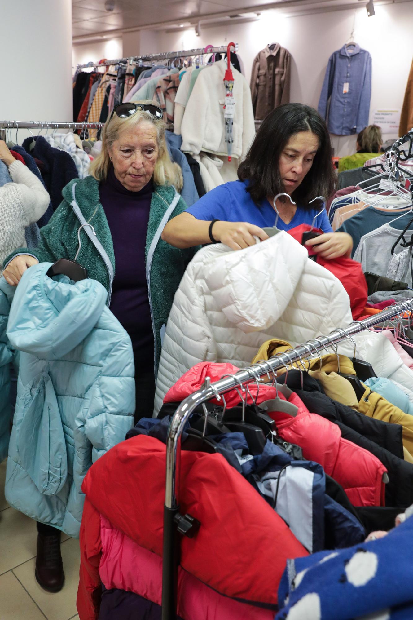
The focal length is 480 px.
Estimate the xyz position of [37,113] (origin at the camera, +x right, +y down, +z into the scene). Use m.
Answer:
(-1.11, -1.29, 3.13)

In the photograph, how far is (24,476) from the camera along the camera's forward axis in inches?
60.1

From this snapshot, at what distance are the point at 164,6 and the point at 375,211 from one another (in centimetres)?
587

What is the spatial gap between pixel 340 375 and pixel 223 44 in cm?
758

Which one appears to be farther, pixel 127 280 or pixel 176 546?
pixel 127 280

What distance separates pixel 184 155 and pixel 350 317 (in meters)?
1.99

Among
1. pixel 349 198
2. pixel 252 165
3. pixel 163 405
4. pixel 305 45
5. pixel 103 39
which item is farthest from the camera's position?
pixel 103 39

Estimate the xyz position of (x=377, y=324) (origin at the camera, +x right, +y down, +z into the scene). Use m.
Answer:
(0.46, 0.04, 1.29)

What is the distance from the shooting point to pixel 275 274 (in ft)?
3.67

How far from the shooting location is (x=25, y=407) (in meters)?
1.46

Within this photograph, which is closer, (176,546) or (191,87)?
(176,546)

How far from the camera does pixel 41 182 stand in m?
2.23

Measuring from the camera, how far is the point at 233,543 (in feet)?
2.29

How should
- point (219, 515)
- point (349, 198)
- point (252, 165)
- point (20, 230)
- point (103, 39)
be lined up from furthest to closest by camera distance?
1. point (103, 39)
2. point (349, 198)
3. point (20, 230)
4. point (252, 165)
5. point (219, 515)

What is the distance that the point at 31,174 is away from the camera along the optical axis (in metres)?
2.09

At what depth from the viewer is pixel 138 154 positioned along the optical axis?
63.7 inches

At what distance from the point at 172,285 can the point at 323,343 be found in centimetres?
78

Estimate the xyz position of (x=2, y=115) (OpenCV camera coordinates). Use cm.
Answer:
(-122, -117, 287)

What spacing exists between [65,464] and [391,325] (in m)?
1.05

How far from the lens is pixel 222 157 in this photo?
322 centimetres

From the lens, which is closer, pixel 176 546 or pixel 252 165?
pixel 176 546

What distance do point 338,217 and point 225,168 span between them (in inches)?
44.4

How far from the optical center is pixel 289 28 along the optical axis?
6.53 metres
